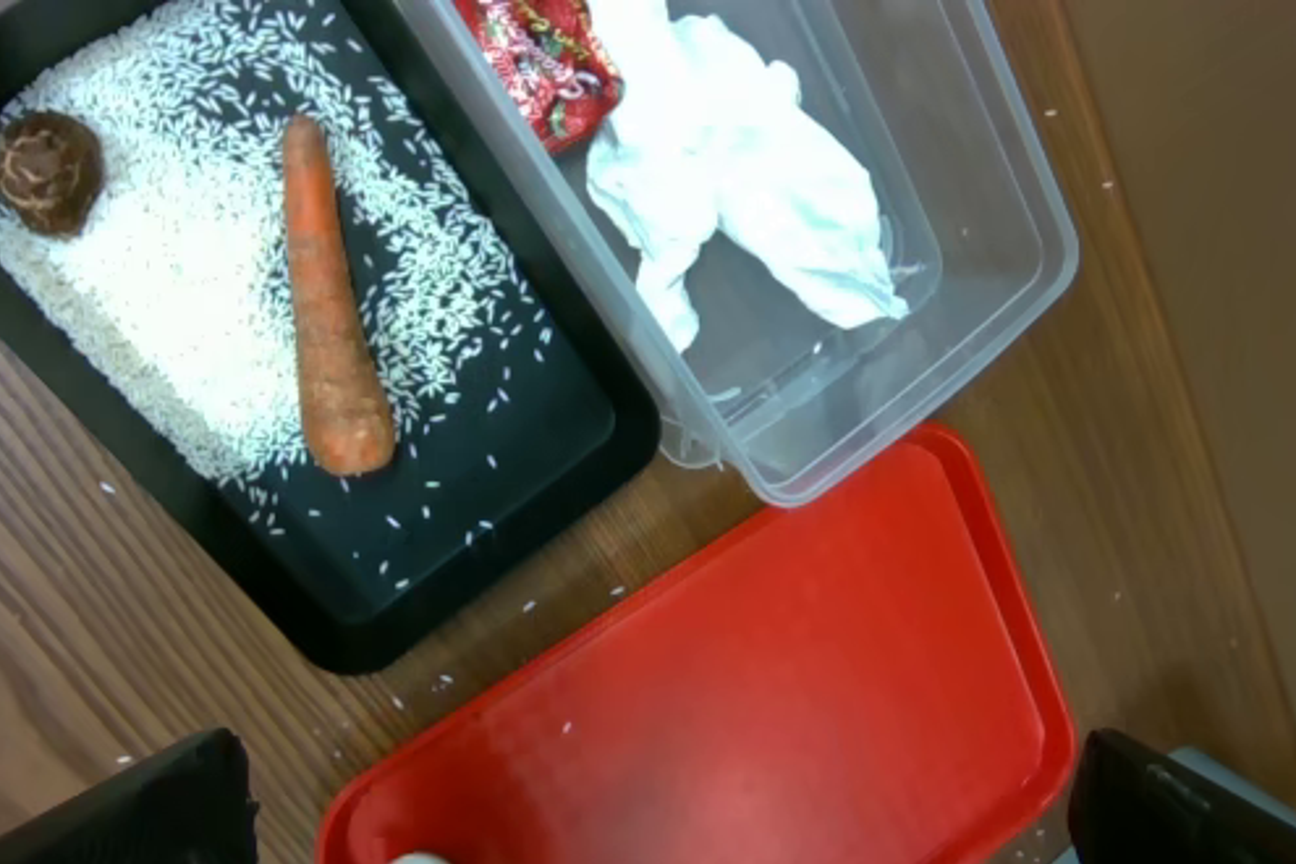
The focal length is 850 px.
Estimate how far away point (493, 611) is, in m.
0.421
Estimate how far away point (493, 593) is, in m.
0.419
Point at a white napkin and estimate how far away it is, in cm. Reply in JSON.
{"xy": [713, 158], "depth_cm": 37.5}
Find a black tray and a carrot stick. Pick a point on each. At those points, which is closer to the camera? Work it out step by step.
Black tray: at (354, 624), depth ≈ 39.6 cm
Carrot stick: at (346, 435), depth ≈ 34.3 cm
Compare the depths: 34.3 < 39.6
Answer: carrot stick
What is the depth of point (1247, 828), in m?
0.069
